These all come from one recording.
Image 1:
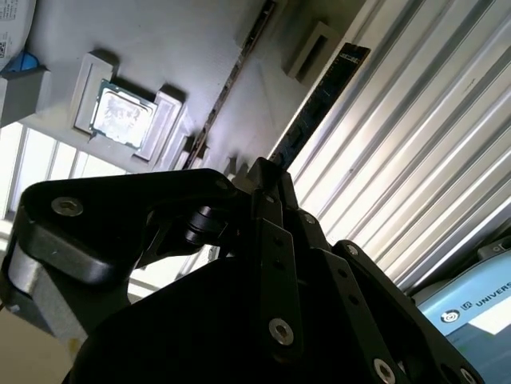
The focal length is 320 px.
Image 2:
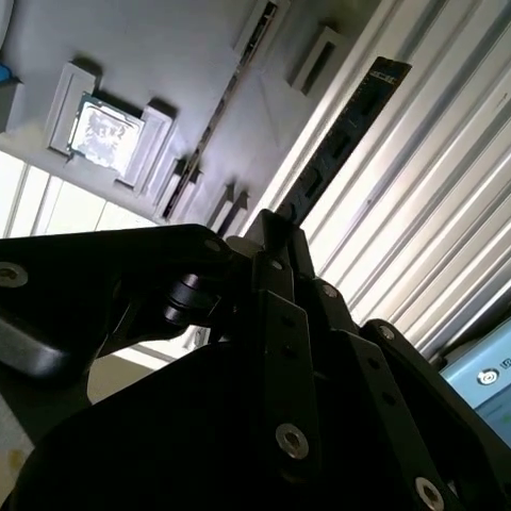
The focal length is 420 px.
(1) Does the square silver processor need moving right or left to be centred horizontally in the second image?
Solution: right
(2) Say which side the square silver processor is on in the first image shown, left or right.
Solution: left
